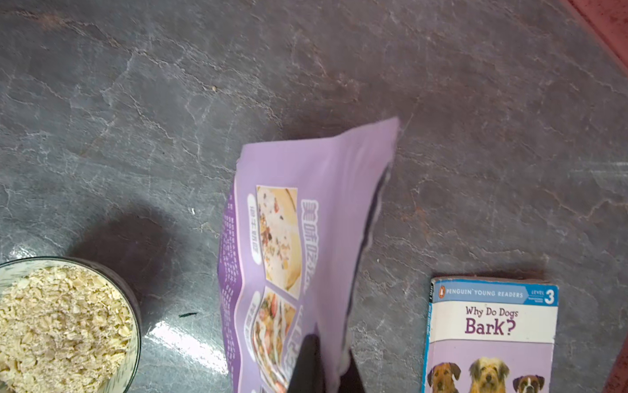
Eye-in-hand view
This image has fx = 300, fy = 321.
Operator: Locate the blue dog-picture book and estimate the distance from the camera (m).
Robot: 491,363, 0.337 metres
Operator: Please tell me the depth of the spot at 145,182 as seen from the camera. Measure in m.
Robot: 0.259 metres.
